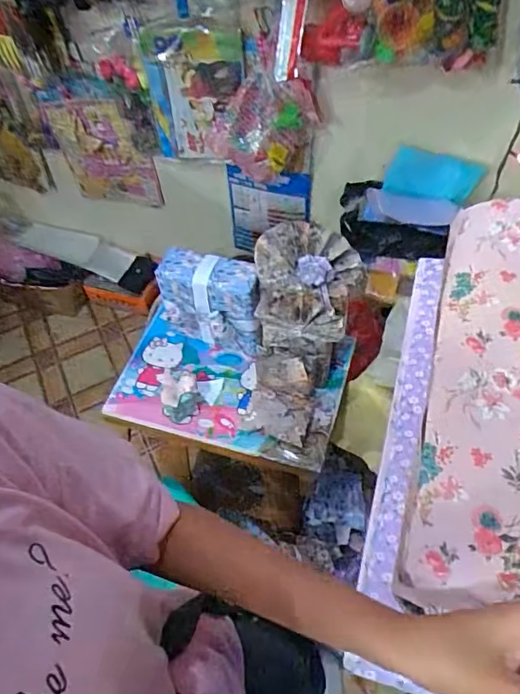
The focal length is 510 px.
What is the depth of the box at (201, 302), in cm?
107.9
